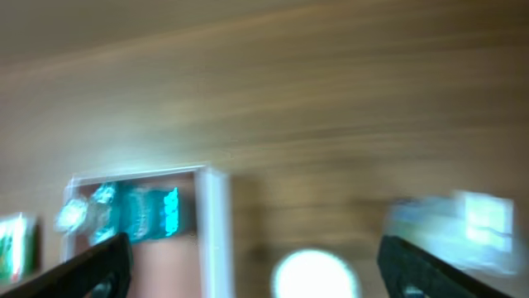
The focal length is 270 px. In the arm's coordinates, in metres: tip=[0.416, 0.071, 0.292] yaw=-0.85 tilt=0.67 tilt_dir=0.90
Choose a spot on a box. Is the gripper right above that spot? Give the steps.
Box: at (184, 263)
Where the gripper would land: (292, 220)
Gap right in the picture ≈ -0.162 m
Gap up in the picture ≈ -0.064 m
Picture right, in the arm's axes = (cos(yaw), sin(yaw)) = (cos(-0.85), sin(-0.85)) = (0.660, -0.751)
Picture up, in the arm's axes = (-sin(yaw), cos(yaw)) = (0.751, 0.660)
Move = gap right * picture right + gap up * picture up = -0.162 * (0.660, -0.751) + (-0.064) * (0.751, 0.660) = (-0.155, 0.079) m
Goal = tip + move = (0.416, 0.071) + (-0.155, 0.079) = (0.261, 0.150) m
Length of the move = sqrt((-0.155)^2 + 0.079^2) = 0.174 m
Lined up (within 0.02 m)? 0.174 >= 0.02, so no
